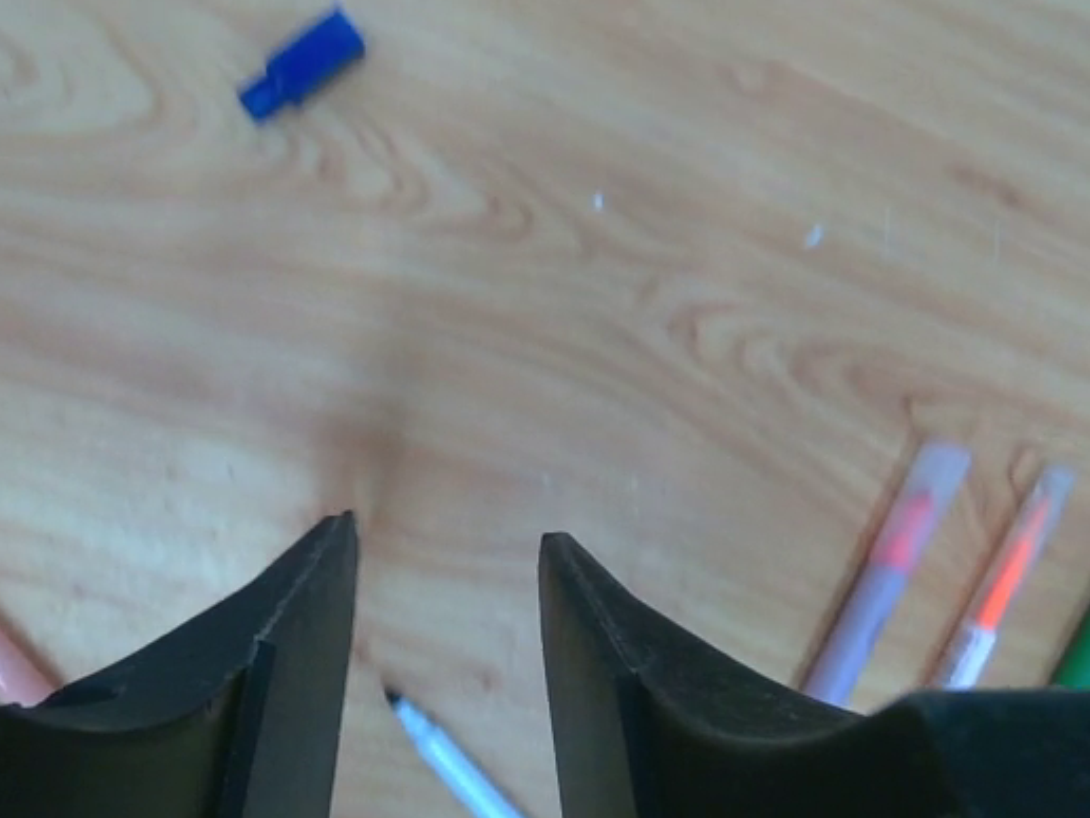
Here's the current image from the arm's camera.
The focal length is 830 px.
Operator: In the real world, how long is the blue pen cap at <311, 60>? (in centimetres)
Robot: approximately 3.3 cm
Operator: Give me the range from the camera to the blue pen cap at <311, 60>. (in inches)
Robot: approximately 8.0 in
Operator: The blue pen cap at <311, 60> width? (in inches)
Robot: approximately 0.5 in
